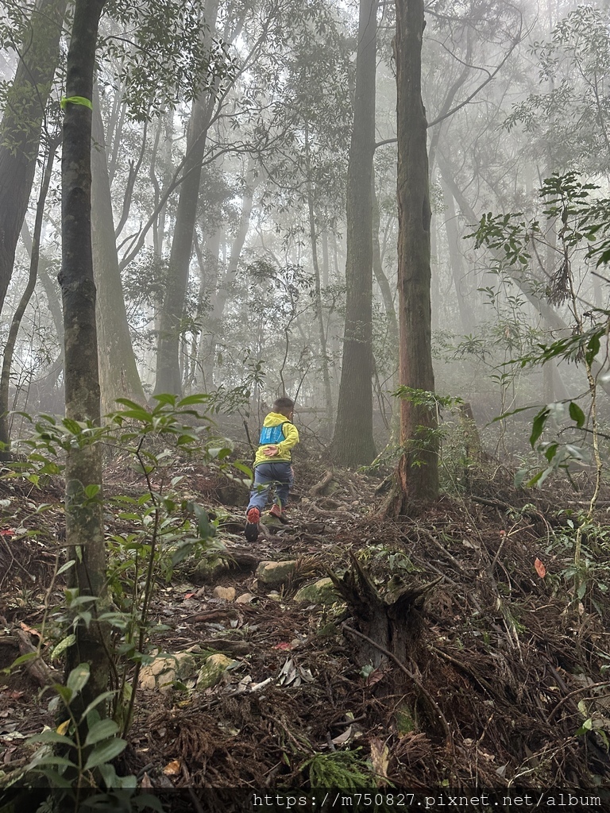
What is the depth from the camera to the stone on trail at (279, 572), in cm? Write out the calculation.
Edges: (255, 573), (296, 571)
Physical span parallel to the image plane ≈ 33.1 cm
Span in the image = √((296 − 255)² + (573 − 571)²) = 41 px
Focal length ≈ 490 px
Depth = focal length × physical span ÷ span in the image = 490 × 33.1 ÷ 41 = 395.6 cm
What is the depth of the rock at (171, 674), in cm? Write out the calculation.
Edges: (139, 678), (196, 667)
Physical span parallel to the image plane ≈ 31.4 cm
Span in the image = √((196 − 139)² + (678 − 667)²) = 58 px
Depth = focal length × physical span ÷ span in the image = 490 × 31.4 ÷ 58 = 265.3 cm
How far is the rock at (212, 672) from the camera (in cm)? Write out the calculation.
Edges: (224, 655), (199, 691)
Physical span parallel to the image plane ≈ 23.6 cm
Span in the image = √((224 − 199)² + (691 − 655)²) = 44 px
Depth = focal length × physical span ÷ span in the image = 490 × 23.6 ÷ 44 = 262.8 cm
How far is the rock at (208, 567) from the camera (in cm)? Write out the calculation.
Edges: (193, 570), (228, 569)
Physical span parallel to the image plane ≈ 29.5 cm
Span in the image = √((228 − 193)² + (570 − 569)²) = 35 px
Depth = focal length × physical span ÷ span in the image = 490 × 29.5 ÷ 35 = 413.0 cm
